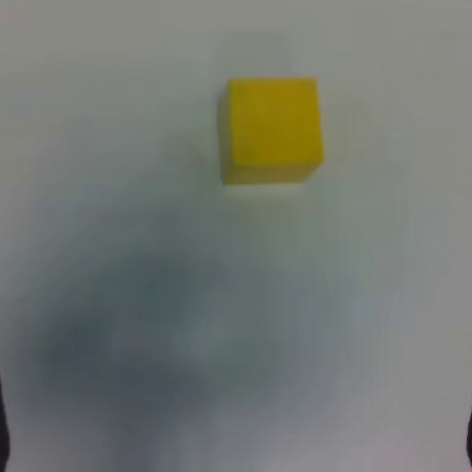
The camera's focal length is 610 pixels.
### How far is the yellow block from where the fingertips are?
About 6 in.

